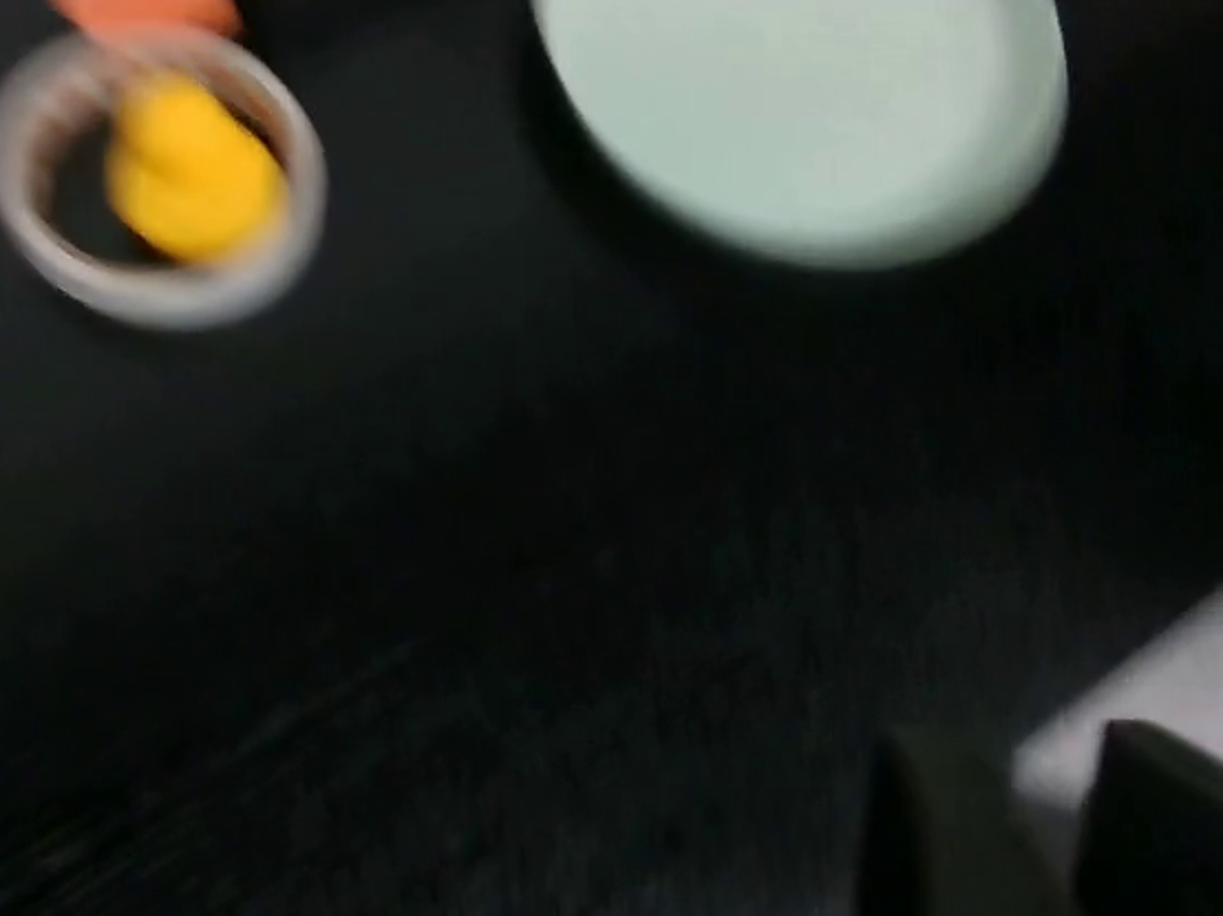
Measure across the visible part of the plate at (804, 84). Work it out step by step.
Physical size: about 18.6 cm
Opposite edges: (570, 105), (1067, 105)
Apparent size = 1067 - 570 = 497 px
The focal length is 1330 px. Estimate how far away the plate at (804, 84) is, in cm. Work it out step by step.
Depth = focal length * physical size / apparent size = 1330 * 18.6 / 497 = 49.8 cm
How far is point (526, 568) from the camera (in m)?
0.41
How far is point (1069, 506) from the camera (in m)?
0.44
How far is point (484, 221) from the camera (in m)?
0.44
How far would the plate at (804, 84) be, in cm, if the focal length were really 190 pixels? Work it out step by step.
Depth = focal length * physical size / apparent size = 190 * 18.6 / 497 = 7.1 cm
